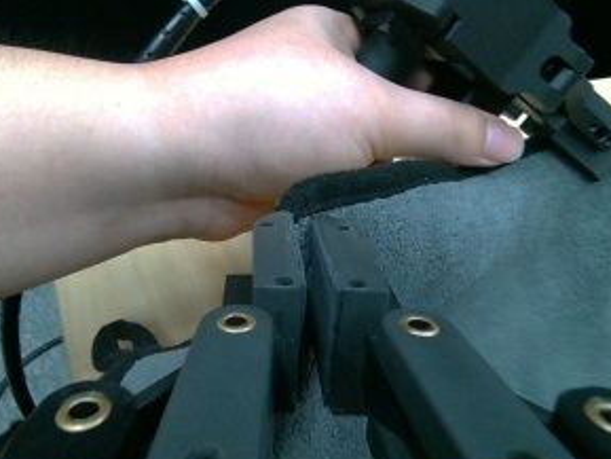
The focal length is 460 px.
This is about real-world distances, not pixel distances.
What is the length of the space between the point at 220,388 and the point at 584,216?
0.197m

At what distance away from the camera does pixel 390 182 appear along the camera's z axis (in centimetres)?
16.1

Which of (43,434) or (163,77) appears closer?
(43,434)

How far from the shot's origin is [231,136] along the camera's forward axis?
145mm

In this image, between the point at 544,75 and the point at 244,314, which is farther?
the point at 544,75

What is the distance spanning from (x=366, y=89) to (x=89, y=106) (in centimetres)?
8.8

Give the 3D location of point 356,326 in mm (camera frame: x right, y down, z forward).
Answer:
(8, 16, 77)

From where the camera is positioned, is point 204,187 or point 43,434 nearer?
point 43,434

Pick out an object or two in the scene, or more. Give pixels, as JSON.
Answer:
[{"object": "cloth", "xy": [538, 261]}]

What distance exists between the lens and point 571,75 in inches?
6.45

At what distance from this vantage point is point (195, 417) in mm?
50

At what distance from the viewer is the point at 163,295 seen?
22.8 centimetres

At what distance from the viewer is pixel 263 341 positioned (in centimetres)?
6.6

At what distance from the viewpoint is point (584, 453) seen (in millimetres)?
54

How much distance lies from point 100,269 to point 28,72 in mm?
130

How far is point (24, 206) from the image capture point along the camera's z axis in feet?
0.410

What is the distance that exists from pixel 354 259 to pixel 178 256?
0.179m

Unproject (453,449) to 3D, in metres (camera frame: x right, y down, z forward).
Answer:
(0.015, 0.023, 0.049)
